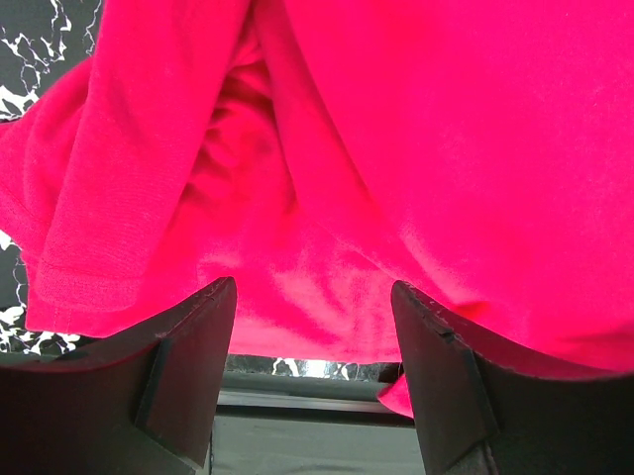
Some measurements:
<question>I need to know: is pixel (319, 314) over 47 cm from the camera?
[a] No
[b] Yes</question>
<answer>a</answer>
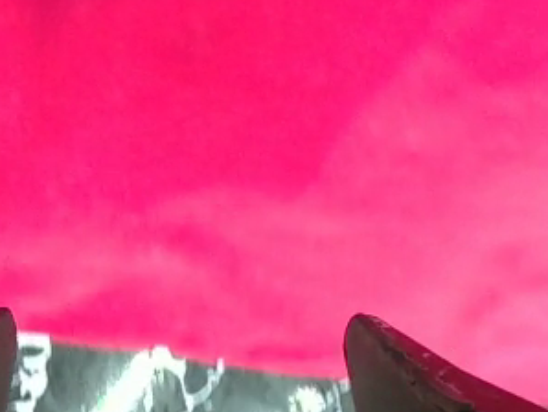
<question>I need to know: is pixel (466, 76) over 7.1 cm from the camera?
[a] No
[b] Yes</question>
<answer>b</answer>
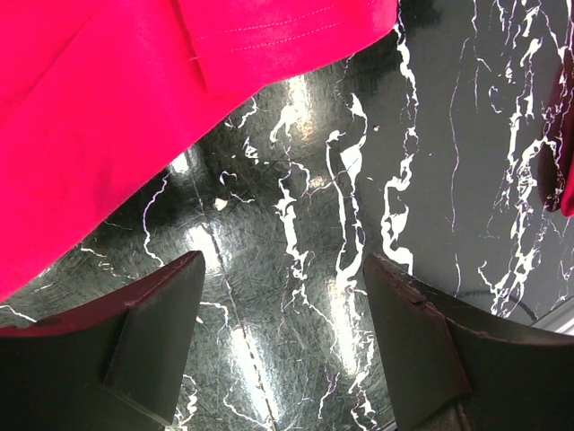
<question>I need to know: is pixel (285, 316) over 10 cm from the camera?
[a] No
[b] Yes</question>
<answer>b</answer>
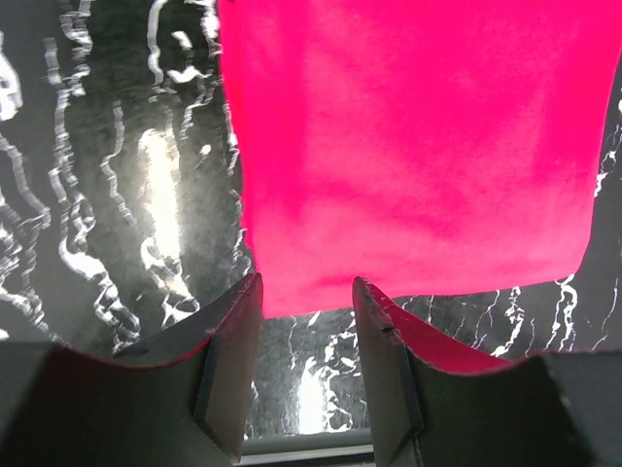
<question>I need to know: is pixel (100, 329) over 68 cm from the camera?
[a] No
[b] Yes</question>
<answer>a</answer>
